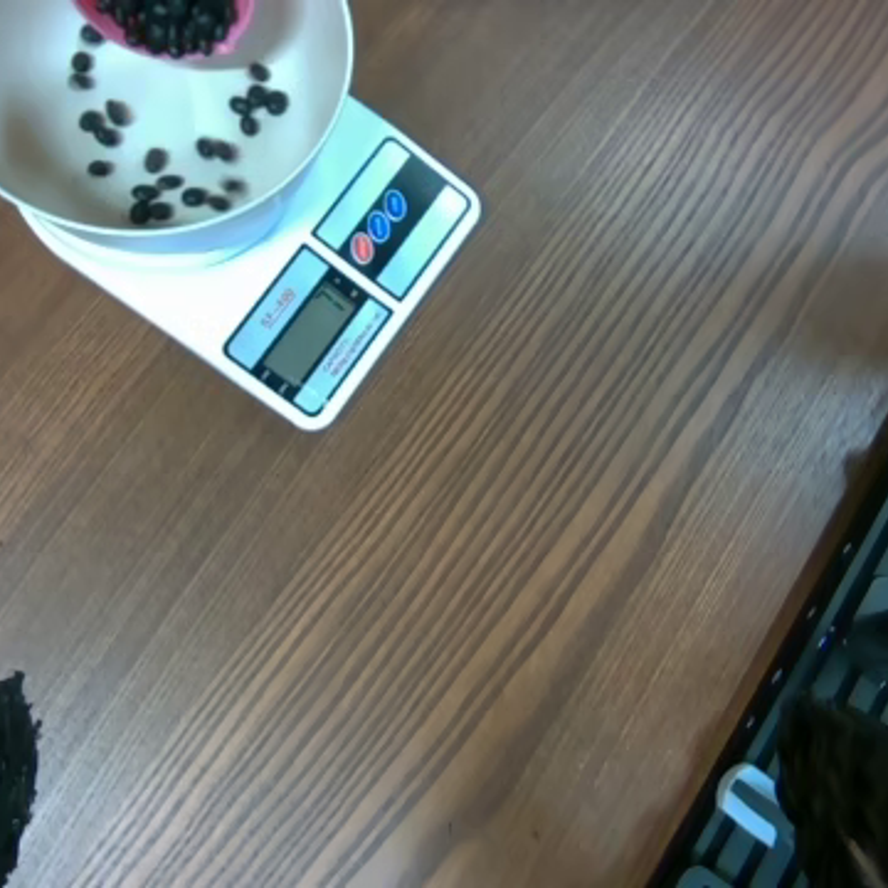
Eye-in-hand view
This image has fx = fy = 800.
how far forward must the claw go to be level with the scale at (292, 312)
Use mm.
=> 301
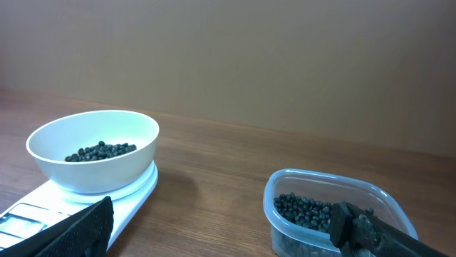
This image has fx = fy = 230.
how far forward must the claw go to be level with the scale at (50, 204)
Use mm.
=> 161
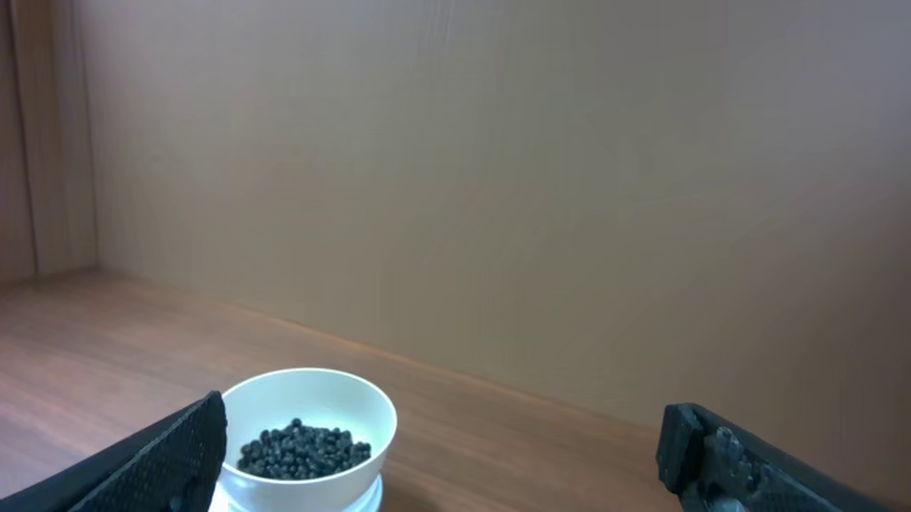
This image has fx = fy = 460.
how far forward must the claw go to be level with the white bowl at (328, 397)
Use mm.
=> 314
